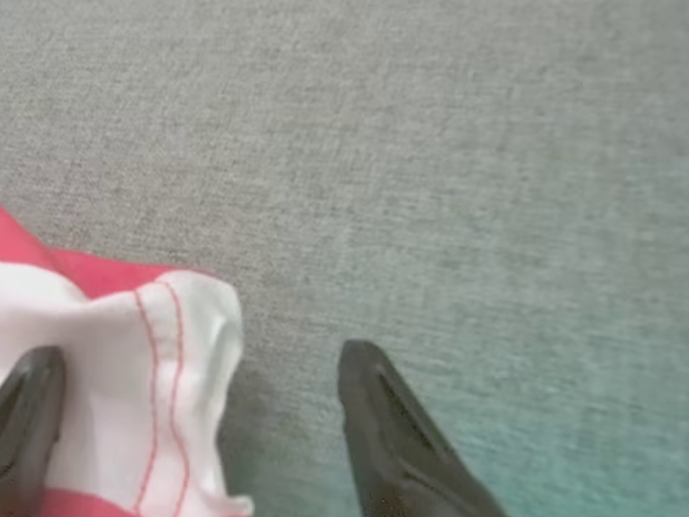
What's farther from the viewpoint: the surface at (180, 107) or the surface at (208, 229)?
The surface at (180, 107)
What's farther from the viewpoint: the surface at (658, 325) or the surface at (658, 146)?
The surface at (658, 146)
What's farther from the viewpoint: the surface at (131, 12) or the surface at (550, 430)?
The surface at (131, 12)
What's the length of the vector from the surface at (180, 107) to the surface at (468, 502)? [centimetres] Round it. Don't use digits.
Fourteen centimetres
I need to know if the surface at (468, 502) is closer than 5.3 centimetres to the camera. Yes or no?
No
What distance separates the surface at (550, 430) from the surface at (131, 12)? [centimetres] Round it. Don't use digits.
Seventeen centimetres
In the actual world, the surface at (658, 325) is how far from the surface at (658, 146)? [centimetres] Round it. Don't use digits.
Four centimetres
